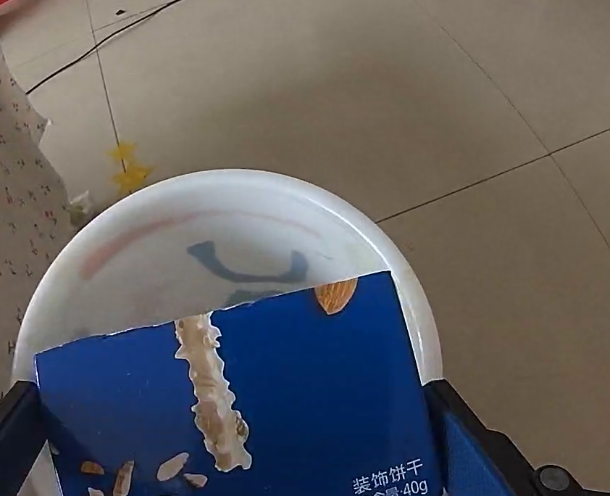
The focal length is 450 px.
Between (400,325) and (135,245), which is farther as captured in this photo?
(135,245)

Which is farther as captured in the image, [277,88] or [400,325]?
[277,88]

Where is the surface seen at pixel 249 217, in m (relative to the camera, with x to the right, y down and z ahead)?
(-0.028, -0.016, 0.224)

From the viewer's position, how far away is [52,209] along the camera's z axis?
37.8 centimetres

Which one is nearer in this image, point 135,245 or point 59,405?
point 59,405

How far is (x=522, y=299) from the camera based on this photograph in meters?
0.508

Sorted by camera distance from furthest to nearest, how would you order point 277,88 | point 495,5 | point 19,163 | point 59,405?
point 495,5 → point 277,88 → point 19,163 → point 59,405

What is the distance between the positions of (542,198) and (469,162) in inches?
4.70

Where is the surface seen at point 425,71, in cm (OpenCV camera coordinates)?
(20.2, -28.1, 66.6)

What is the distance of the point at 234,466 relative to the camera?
8.9cm

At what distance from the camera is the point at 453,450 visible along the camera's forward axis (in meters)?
0.090

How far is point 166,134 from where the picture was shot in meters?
0.606

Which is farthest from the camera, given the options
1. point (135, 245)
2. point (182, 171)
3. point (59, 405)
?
point (182, 171)

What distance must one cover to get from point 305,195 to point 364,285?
0.325 feet

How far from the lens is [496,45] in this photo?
2.318 ft

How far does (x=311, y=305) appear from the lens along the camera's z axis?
10.1 centimetres

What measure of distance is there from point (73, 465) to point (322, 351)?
0.066m

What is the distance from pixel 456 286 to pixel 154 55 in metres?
0.597

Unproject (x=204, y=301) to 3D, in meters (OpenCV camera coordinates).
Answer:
(-0.070, 0.038, 0.306)

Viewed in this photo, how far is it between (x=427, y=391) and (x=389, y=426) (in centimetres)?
1.5

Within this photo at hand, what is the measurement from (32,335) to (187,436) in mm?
131

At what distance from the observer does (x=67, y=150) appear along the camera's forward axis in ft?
1.959

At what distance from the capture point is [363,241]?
187mm
